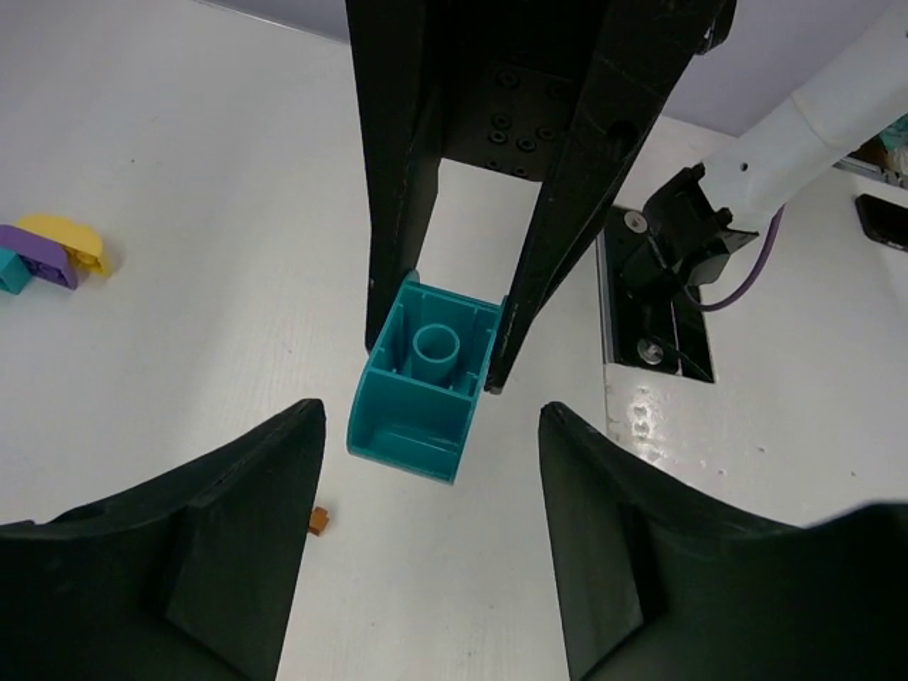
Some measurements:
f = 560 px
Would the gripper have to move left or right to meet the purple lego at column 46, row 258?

Left, that's it.

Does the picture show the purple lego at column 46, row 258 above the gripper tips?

Yes.

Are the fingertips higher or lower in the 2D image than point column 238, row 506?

The fingertips are higher in the 2D image.

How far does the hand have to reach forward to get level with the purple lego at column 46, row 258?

About 21.8 cm.

